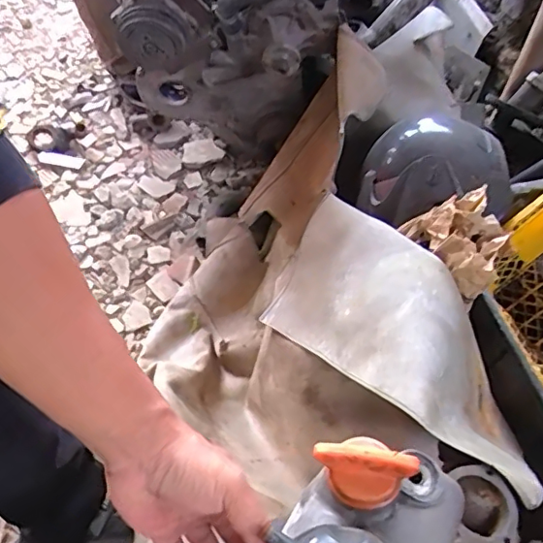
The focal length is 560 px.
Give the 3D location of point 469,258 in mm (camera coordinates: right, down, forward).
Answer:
(253, -17, 709)

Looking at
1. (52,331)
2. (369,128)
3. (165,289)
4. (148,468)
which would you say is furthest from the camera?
(165,289)

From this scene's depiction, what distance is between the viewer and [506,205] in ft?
3.042

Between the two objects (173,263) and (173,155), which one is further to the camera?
(173,155)

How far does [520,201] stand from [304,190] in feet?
1.328

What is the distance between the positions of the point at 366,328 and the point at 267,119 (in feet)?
2.452

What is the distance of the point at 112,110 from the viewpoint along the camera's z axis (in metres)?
1.616

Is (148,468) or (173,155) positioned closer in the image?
(148,468)

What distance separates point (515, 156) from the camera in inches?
45.41

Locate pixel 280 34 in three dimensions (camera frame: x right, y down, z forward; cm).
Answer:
(1.7, -44.0, 103.2)

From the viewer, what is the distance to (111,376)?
33.2 centimetres

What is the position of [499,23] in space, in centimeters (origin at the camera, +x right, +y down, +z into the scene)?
(57.9, -62.8, 141.0)

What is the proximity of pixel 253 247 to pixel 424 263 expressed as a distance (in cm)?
55.3

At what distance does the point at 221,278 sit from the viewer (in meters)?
1.213

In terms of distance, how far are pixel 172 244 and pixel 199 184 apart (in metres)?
0.206

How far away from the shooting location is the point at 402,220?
2.822 feet

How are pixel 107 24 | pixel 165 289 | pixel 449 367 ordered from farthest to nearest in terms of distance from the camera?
pixel 107 24, pixel 165 289, pixel 449 367

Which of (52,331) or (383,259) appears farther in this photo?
(383,259)

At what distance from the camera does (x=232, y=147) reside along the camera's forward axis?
1554 millimetres

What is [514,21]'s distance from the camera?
1.347 m

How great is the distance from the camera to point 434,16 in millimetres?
1159

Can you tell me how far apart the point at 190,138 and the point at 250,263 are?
1.765 ft

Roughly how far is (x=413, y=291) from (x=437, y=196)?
0.227m
